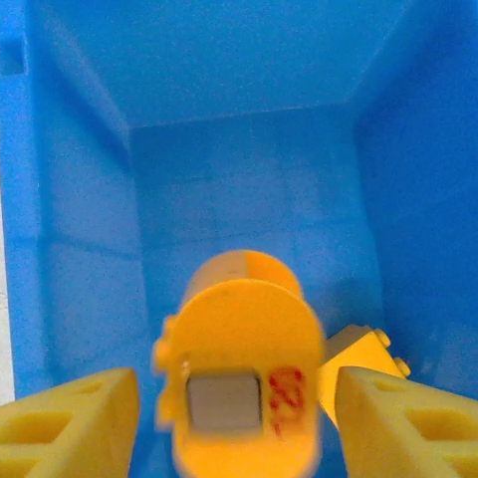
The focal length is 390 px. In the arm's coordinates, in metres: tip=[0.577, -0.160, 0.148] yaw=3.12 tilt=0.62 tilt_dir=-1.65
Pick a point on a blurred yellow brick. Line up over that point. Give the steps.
Blurred yellow brick: pixel (244, 349)
Where the gripper would land: (236, 388)
Gap right in the image: about 0.001 m
Gap up in the image: about 0.010 m
Image right, in the arm's axes = (cos(yaw), sin(yaw)) = (cos(3.12), sin(3.12)) = (-1.000, 0.022)
Image up, in the arm's axes = (-sin(yaw), cos(yaw)) = (-0.022, -1.000)
Move = gap right * image right + gap up * image up = 0.001 * (-1.000, 0.022) + 0.010 * (-0.022, -1.000) = (-0.001, -0.010) m
Goal = tip + move = (0.577, -0.160) + (-0.001, -0.010) = (0.576, -0.170) m
Distance to move = sqrt((-0.001)^2 + (-0.010)^2) = 0.010 m
Lined up already (within 0.02 m)? 0.010 < 0.02, so yes
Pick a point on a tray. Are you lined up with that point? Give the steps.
Tray: pixel (69, 199)
Where the gripper would land: (236, 388)
Gap right in the image: about -0.053 m
Gap up in the image: about 0.055 m
Image right, in the arm's axes = (cos(yaw), sin(yaw)) = (cos(3.12), sin(3.12)) = (-1.000, 0.022)
Image up, in the arm's axes = (-sin(yaw), cos(yaw)) = (-0.022, -1.000)
Move = gap right * image right + gap up * image up = -0.053 * (-1.000, 0.022) + 0.055 * (-0.022, -1.000) = (0.052, -0.056) m
Goal = tip + move = (0.577, -0.160) + (0.052, -0.056) = (0.629, -0.216) m
Distance to move = sqrt(0.052^2 + (-0.056)^2) = 0.076 m
Lined up (within 0.02 m)? 0.076 >= 0.02, so no
